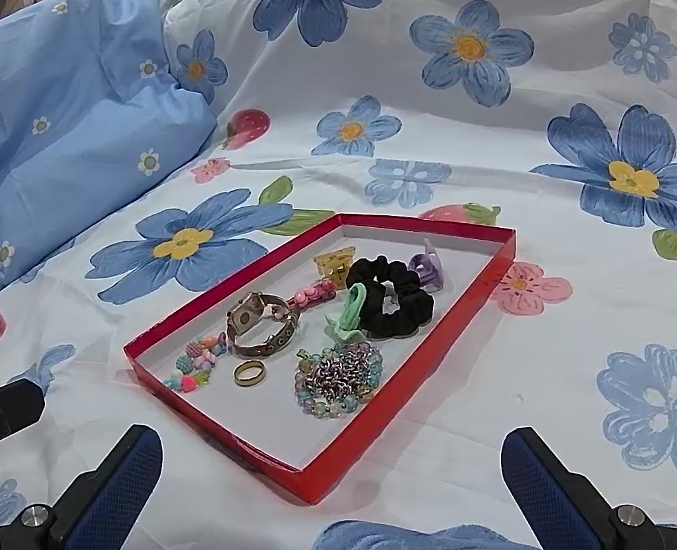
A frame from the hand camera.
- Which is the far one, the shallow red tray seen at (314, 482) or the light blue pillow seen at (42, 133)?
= light blue pillow
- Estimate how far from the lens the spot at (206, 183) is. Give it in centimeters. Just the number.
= 66.2
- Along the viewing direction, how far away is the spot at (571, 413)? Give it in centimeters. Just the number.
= 19.7
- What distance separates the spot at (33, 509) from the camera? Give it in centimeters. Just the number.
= 5.8
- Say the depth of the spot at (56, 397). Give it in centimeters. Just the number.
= 22.0
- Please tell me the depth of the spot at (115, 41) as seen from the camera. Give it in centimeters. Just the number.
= 73.7
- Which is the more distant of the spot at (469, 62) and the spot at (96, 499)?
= spot at (469, 62)
